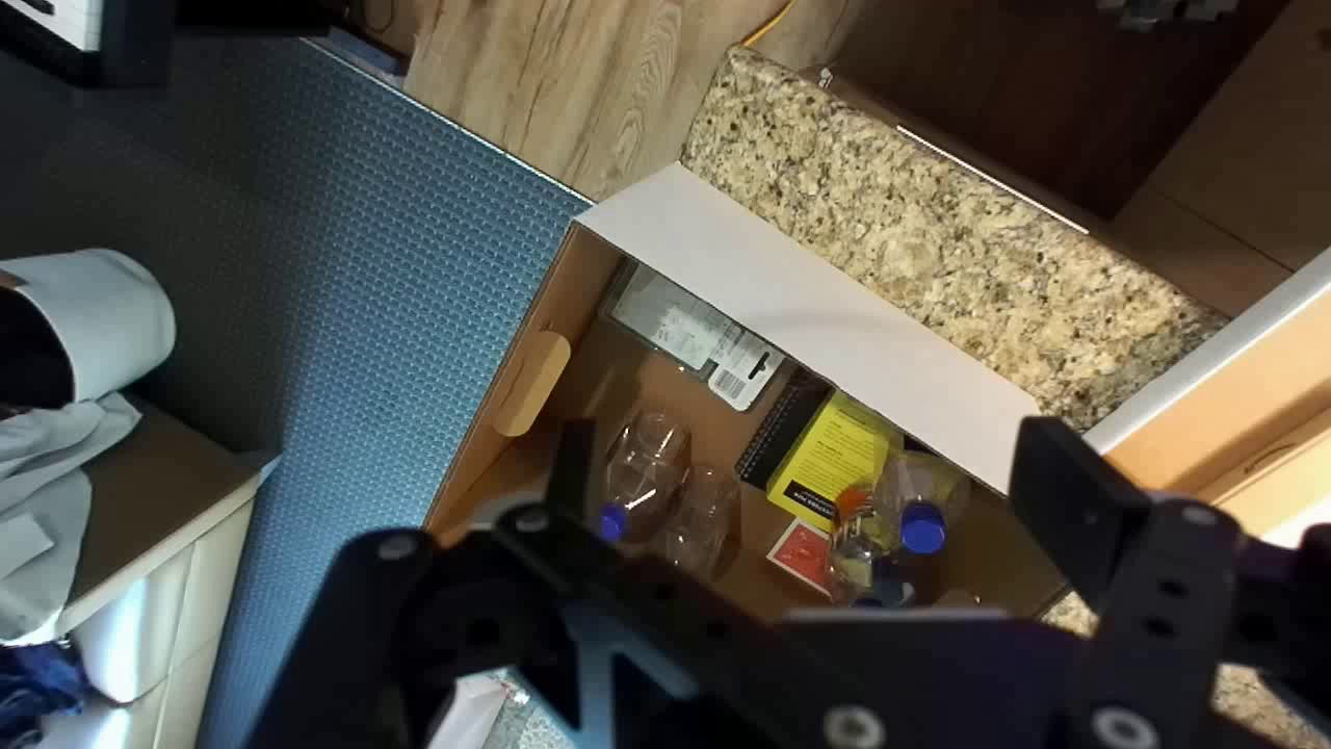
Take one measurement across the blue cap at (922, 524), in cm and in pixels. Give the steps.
Actual span ≈ 3.6 cm
Opposite edges: (922, 501), (922, 553)
Span in the image = 553 − 501 = 52 px
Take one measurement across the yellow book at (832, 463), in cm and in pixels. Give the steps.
Actual span ≈ 7.2 cm
Opposite edges: (798, 438), (860, 484)
Span in the image = √((860 − 798)² + (484 − 438)²) = 77 px
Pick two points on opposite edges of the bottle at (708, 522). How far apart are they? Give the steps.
Actual span ≈ 5.3 cm
Opposite edges: (679, 508), (727, 532)
Span in the image = √((727 − 679)² + (532 − 508)²) = 54 px
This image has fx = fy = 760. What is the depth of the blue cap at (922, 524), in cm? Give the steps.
Depth = focal length × actual span / span in the image = 760 × 3.6 / 52 = 52.6 cm
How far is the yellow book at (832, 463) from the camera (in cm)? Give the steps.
Depth = focal length × actual span / span in the image = 760 × 7.2 / 77 = 71.1 cm
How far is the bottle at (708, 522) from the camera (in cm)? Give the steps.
Depth = focal length × actual span / span in the image = 760 × 5.3 / 54 = 74.6 cm
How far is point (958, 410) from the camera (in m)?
0.547
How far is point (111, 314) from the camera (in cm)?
187.8
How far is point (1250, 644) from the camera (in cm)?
11.5
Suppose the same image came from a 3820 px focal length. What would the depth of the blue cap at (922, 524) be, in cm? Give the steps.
Depth = focal length × actual span / span in the image = 3820 × 3.6 / 52 = 264.5 cm
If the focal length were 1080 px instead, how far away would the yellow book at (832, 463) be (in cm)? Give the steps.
Depth = focal length × actual span / span in the image = 1080 × 7.2 / 77 = 101.0 cm
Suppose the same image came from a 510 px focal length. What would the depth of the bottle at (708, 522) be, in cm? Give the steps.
Depth = focal length × actual span / span in the image = 510 × 5.3 / 54 = 50.1 cm
